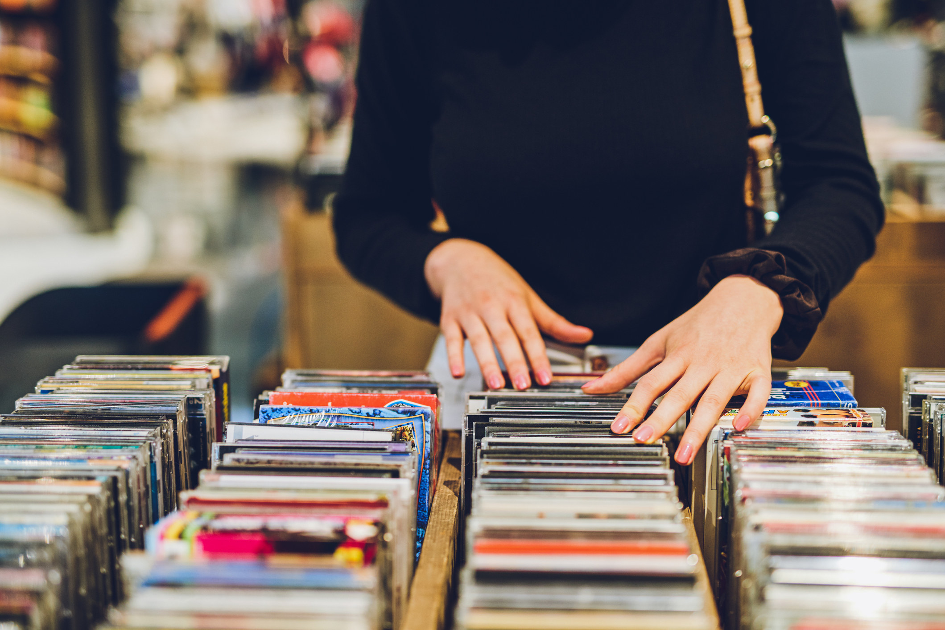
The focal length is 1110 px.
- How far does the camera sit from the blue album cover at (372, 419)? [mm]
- Estimated at 887 millimeters.
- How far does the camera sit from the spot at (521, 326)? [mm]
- Estimated at 1022 millimeters.
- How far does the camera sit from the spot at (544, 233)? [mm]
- Estimated at 1182 millimeters.
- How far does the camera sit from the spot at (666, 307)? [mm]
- Estimated at 1188 millimeters.
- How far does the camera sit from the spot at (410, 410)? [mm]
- Estimated at 888 millimeters.
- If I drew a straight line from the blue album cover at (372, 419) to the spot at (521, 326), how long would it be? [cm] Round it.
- About 20 centimeters, straight-line.
